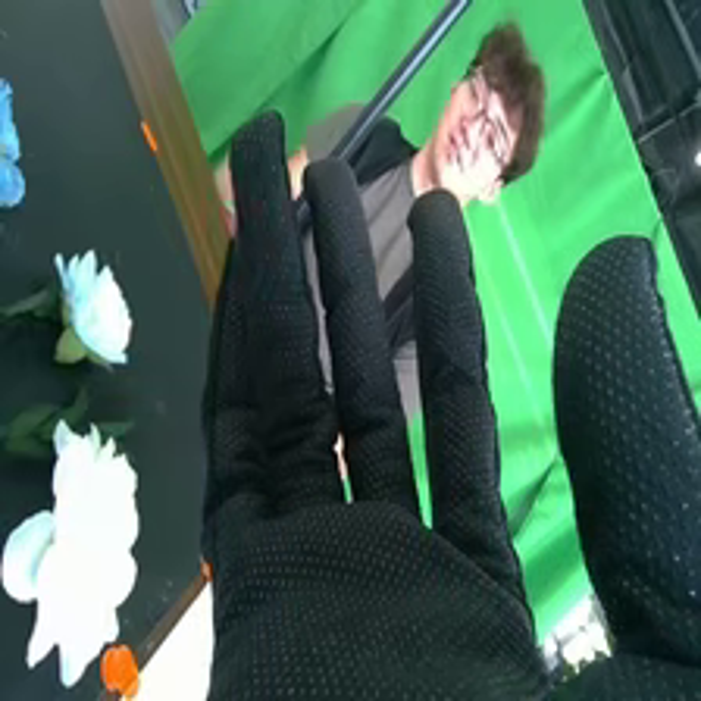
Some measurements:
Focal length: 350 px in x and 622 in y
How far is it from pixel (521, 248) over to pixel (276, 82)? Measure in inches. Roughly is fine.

39 inches

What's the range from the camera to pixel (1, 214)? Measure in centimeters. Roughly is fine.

23 centimeters

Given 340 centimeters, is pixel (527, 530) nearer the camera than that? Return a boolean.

True

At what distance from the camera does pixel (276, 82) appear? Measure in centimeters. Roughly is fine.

132 centimeters

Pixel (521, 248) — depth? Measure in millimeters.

1372 millimeters

